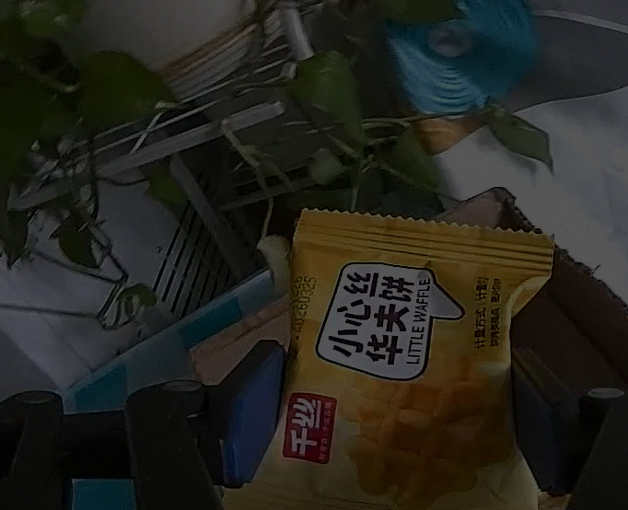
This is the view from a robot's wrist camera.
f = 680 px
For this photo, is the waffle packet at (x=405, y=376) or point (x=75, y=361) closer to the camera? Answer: the waffle packet at (x=405, y=376)
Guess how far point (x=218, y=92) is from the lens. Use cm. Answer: approximately 43.2 centimetres
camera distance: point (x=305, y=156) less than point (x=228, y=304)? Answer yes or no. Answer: yes
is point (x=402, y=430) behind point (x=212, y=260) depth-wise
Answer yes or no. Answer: no
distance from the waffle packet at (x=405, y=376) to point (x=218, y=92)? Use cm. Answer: approximately 33.6 centimetres
